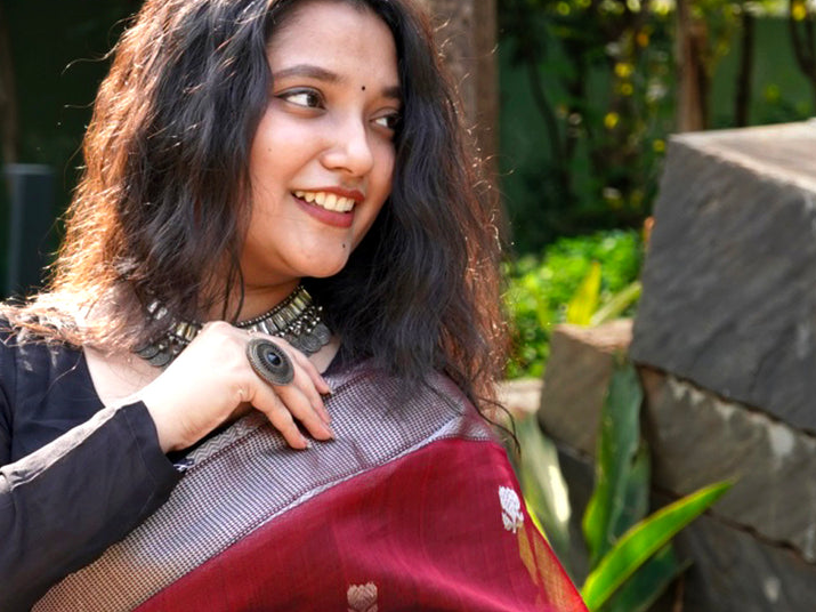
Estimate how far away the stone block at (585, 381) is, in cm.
390.0
